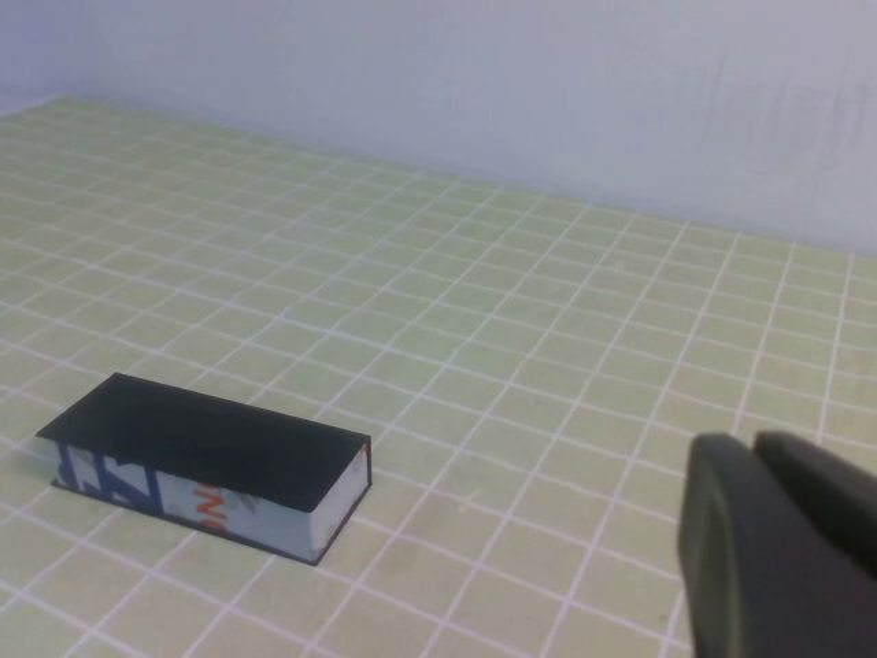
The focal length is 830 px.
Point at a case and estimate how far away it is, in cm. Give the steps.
Location: (206, 466)
Edge pixels: (59, 415), (356, 505)
Size in the image = sqrt((356 - 59)^2 + (505 - 415)^2) = 310 px
Physical size ≈ 17.4 cm
Depth = focal length * physical size / size in the image = 830 * 17.4 / 310 = 46.6 cm
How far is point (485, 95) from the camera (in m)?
0.847
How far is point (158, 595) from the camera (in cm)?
43.1
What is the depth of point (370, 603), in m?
0.428
